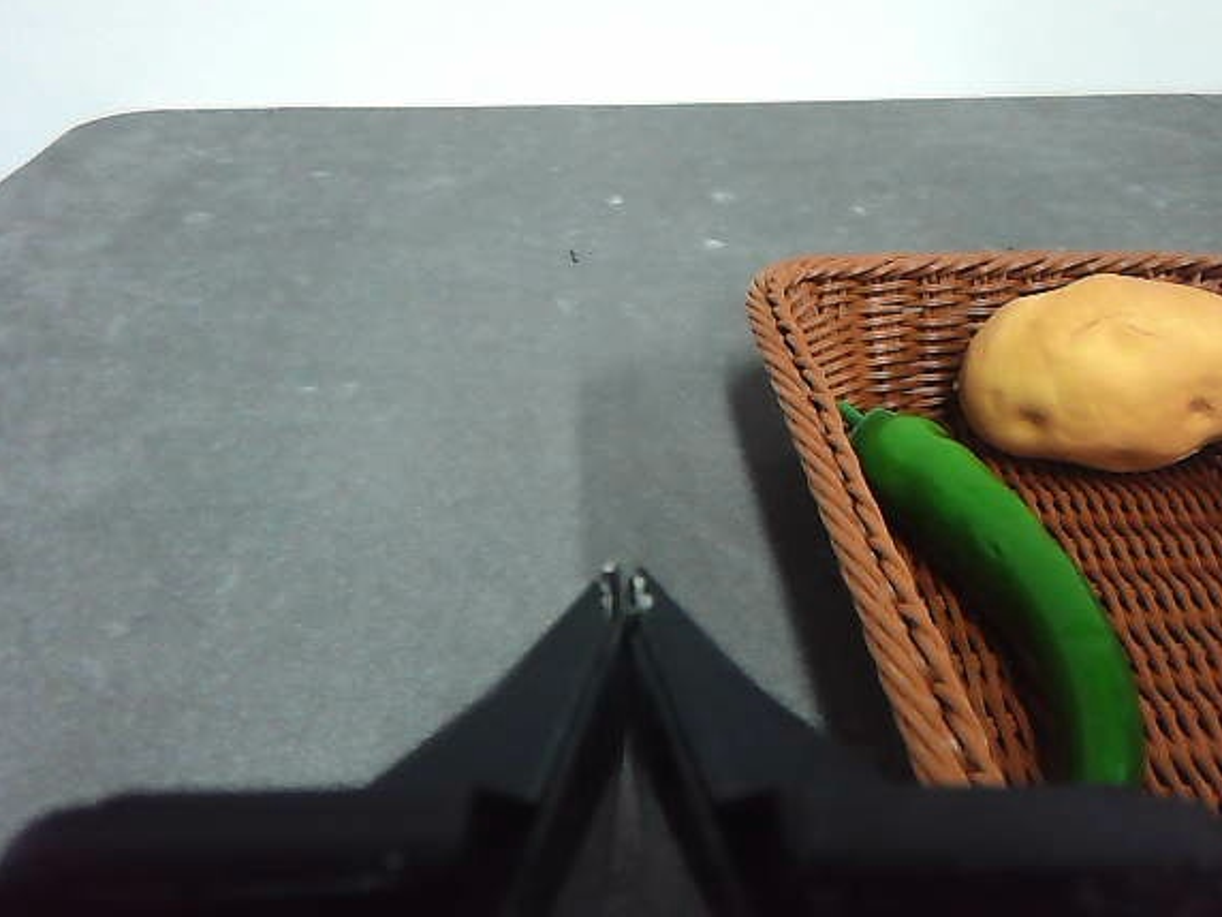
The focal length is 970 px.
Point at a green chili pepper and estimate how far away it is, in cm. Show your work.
Pixel: (973, 526)
Edge pixels: (896, 415), (1139, 772)
Apparent size = sqrt((1139 - 896)^2 + (772 - 415)^2) = 432 px
True size: about 12.2 cm
Distance from the camera = focal length * true size / apparent size = 970 * 12.2 / 432 = 27.4 cm
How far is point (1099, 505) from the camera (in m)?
0.315
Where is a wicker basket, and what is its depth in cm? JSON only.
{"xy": [1180, 548], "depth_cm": 29.9}
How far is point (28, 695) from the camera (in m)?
0.262
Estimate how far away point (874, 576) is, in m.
0.219
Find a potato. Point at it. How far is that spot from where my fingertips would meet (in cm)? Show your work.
Where the fingertips would meet: at (624, 601), depth: about 13.3 cm
Potato: at (1114, 372), depth: about 29.8 cm
Forward = object depth - fingertip depth = 29.8 - 13.3 = 16.5 cm
Right of the fingertips: about 14.9 cm
Down from the fingertips: about -3.7 cm
Total distance = sqrt(forward^2 + right^2 + down^2) = sqrt(16.5^2 + 14.9^2 + (-3.7)^2) = 22.5 cm
